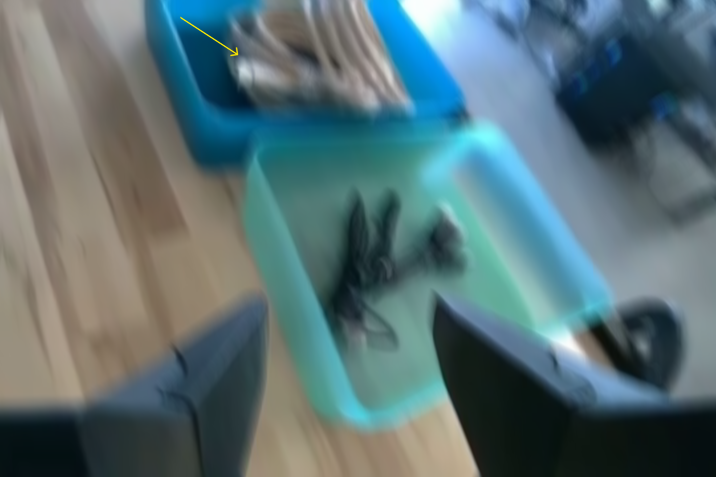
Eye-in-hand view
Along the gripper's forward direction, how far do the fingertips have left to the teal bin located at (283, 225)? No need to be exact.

Around 0.14 meters forward.

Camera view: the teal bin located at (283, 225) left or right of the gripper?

Should be left.

